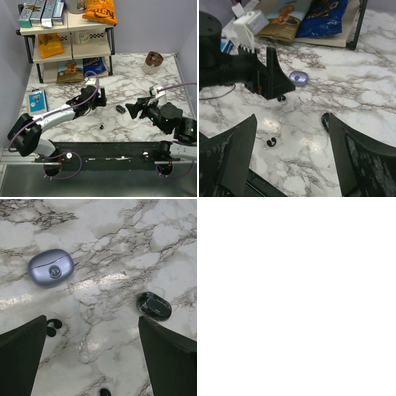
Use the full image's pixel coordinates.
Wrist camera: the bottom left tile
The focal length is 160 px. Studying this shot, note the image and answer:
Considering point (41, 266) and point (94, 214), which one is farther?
point (94, 214)

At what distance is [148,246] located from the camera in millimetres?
297

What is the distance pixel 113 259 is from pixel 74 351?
0.529 ft

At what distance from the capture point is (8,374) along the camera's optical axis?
84mm

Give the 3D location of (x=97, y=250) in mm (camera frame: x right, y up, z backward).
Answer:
(-2, 77, -265)

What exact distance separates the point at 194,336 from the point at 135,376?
0.489 feet

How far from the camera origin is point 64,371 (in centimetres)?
23.7

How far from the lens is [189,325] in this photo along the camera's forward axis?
1.035 ft

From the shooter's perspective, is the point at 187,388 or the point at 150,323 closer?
the point at 187,388

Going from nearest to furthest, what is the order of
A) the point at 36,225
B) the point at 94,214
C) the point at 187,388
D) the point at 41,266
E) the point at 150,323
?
the point at 187,388, the point at 150,323, the point at 41,266, the point at 36,225, the point at 94,214

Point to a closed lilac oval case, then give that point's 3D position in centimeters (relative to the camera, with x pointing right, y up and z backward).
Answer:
(51,270), at (-6.2, 3.6, -21.4)

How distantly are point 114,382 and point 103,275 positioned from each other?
0.581 ft

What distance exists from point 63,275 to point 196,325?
0.280 m

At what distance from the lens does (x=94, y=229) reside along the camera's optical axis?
10.47 inches

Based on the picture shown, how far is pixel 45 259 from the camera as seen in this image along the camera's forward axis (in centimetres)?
21.3

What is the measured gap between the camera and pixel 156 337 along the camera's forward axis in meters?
0.109

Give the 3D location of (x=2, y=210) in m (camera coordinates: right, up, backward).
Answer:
(-0.134, 0.122, -0.225)

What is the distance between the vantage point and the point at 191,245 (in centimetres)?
33.0
